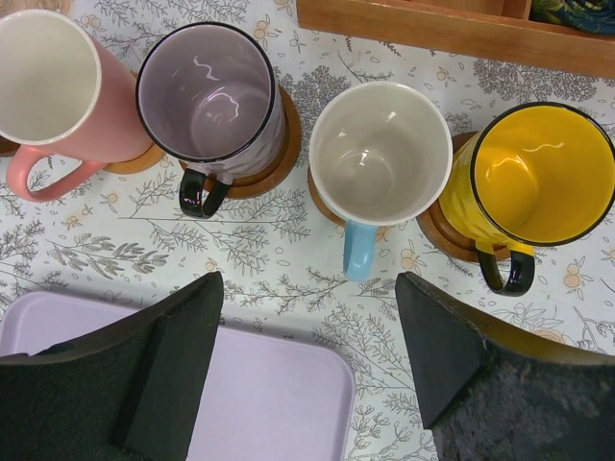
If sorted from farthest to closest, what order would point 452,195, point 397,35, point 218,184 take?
1. point 397,35
2. point 218,184
3. point 452,195

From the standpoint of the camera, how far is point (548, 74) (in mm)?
318

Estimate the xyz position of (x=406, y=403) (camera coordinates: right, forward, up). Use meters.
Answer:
(0.081, 0.317, -0.143)

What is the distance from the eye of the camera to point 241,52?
0.827 feet

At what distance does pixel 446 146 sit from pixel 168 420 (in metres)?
0.190

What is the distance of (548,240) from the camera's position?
0.743ft

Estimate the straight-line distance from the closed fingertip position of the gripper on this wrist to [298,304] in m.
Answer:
0.179

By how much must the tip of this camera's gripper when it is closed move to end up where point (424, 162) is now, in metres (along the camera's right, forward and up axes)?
(0.074, 0.095, 0.066)

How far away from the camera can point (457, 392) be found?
90mm

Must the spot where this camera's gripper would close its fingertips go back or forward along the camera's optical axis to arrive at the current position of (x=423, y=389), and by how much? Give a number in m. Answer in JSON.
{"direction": "back", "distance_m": 0.031}

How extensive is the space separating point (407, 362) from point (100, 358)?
0.291 metres

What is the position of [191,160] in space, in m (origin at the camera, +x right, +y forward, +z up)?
(-0.074, 0.232, 0.046)

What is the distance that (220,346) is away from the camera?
32.3cm

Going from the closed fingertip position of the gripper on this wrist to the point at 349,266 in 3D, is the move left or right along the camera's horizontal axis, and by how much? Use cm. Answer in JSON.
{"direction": "right", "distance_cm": 2.3}

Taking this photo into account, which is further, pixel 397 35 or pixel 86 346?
pixel 397 35

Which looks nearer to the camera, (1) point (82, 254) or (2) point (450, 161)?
(2) point (450, 161)

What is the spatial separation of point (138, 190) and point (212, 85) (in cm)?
11.4

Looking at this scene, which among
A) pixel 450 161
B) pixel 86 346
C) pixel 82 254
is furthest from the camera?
pixel 82 254

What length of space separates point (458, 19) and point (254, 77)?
0.158 m

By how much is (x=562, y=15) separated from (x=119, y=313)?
41.7cm

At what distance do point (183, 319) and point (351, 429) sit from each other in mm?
266

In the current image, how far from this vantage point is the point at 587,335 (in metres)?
0.312

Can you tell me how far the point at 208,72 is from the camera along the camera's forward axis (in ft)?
0.915

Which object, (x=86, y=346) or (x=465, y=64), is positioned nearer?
(x=86, y=346)

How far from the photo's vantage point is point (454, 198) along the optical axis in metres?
0.265

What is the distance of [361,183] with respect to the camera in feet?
1.052

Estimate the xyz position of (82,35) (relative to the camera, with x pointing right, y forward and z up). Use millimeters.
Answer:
(-136, 222, 119)
